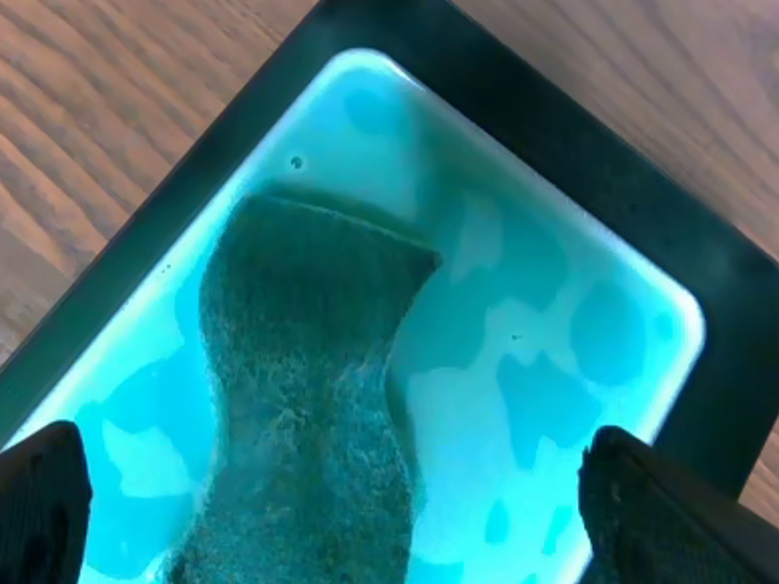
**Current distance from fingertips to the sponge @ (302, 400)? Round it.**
About 0.08 m from the sponge @ (302, 400).

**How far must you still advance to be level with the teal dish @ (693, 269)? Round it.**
Looks like 0.12 m.

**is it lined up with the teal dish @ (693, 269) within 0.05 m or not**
no

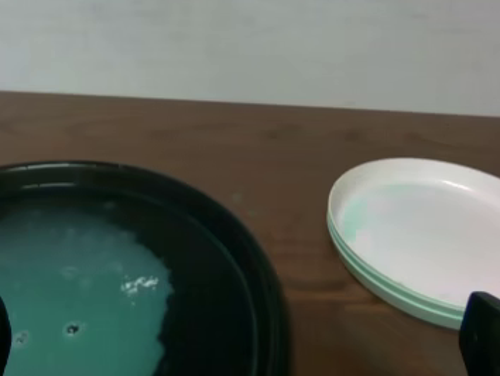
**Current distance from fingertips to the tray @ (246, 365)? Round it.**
About 0.20 m from the tray @ (246, 365).

